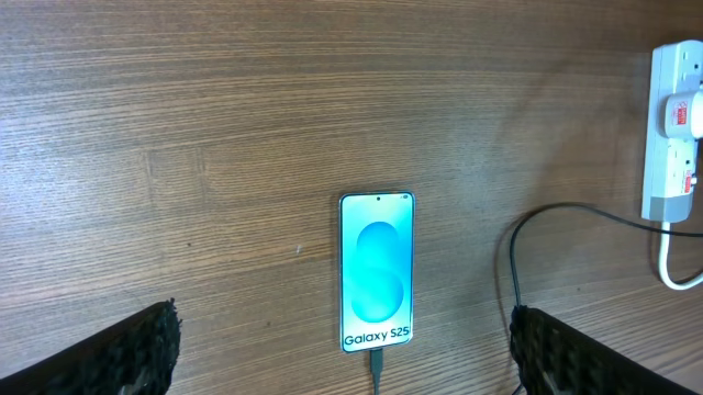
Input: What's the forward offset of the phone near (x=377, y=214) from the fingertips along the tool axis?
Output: 8.0 in
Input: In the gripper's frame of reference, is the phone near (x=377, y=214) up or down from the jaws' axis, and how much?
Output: 3.0 in down
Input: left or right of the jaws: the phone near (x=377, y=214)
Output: right
